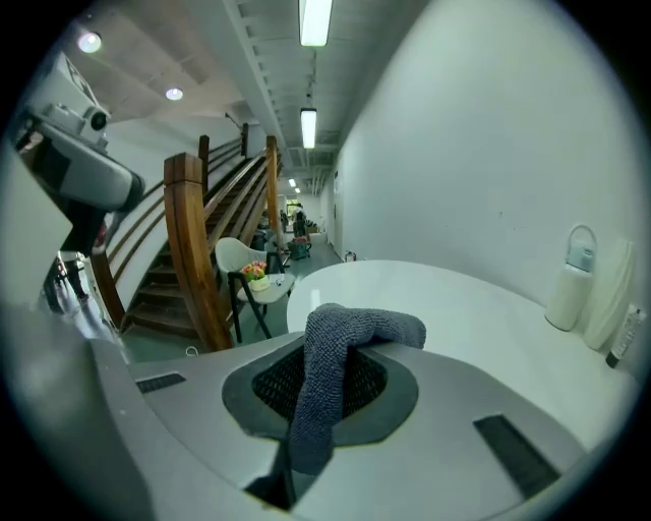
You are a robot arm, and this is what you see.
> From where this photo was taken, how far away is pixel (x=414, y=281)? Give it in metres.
0.396 metres.
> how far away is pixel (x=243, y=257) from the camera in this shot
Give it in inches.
44.3 inches.
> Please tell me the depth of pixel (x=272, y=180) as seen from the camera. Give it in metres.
2.463 metres.
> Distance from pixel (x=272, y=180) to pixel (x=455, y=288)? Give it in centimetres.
287.5 centimetres.
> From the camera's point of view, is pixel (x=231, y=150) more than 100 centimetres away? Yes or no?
Yes.
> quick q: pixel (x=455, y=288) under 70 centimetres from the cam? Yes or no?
Yes.
